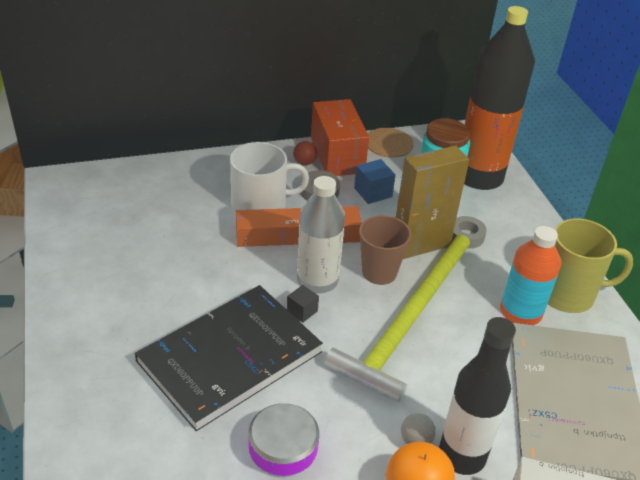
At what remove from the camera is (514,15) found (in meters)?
1.196

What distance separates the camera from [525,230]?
1.303 m

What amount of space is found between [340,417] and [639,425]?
0.381m

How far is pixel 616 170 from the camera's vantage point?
5.587 feet

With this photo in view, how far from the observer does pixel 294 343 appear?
1.071 metres

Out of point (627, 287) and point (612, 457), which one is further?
point (627, 287)

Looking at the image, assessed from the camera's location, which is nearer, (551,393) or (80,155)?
(551,393)

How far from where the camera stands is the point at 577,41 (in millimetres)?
3229

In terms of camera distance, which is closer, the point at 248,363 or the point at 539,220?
the point at 248,363

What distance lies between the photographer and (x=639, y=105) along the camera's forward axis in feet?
5.246

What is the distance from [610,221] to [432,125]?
64.3cm

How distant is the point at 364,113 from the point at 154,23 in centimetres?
44.6

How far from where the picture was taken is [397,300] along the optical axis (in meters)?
1.168

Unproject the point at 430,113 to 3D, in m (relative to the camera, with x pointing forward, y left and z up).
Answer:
(1.598, -0.222, 0.254)

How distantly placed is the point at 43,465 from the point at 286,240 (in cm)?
48.6

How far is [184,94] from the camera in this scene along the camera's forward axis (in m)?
1.422

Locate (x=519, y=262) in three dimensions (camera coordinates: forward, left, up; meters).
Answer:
(1.087, -0.273, -0.031)
